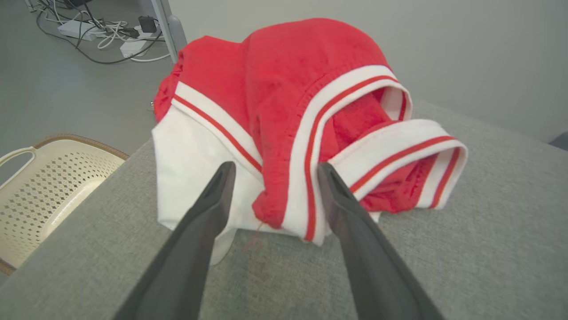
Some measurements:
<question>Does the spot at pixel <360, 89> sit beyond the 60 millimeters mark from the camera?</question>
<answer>Yes</answer>
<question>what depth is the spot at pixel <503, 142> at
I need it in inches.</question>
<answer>7.7 inches</answer>
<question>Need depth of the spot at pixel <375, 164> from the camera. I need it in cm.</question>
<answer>11.5 centimeters</answer>
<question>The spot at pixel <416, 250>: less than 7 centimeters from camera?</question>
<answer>No</answer>
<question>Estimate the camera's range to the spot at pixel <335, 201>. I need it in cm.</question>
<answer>8.0 centimeters</answer>
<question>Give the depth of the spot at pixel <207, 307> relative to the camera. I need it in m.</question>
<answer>0.116 meters</answer>
